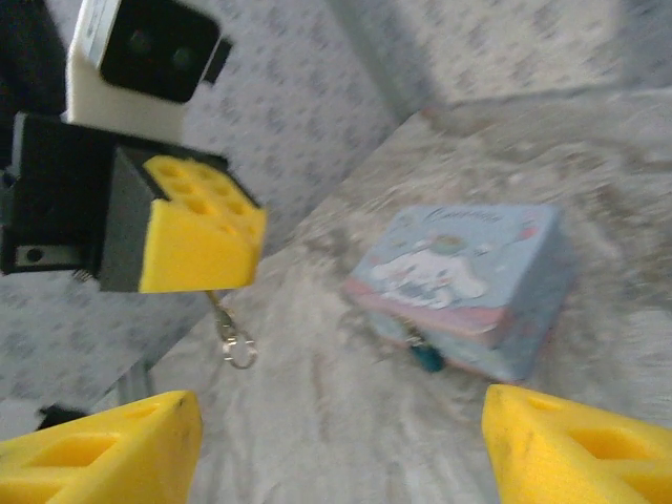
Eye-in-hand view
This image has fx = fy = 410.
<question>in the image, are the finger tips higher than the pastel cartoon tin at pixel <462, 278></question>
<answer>No.</answer>
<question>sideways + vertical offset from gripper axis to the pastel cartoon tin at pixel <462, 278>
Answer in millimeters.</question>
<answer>Aligning the claw with the pastel cartoon tin at pixel <462, 278> in the gripper's frame takes 99 mm right and 86 mm down.</answer>
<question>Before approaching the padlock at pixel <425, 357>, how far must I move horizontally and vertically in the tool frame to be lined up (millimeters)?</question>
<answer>In the gripper frame, pointing the fingers straight at the padlock at pixel <425, 357> calls for a shift of 78 mm right and 167 mm down.</answer>
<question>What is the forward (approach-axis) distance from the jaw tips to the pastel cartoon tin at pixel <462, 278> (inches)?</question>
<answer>The pastel cartoon tin at pixel <462, 278> is 8.5 in ahead.</answer>
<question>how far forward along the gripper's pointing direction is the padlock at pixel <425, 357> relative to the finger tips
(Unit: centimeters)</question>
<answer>21.8 cm.</answer>
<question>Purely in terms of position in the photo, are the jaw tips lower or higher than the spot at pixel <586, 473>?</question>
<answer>The jaw tips are higher in the photo.</answer>
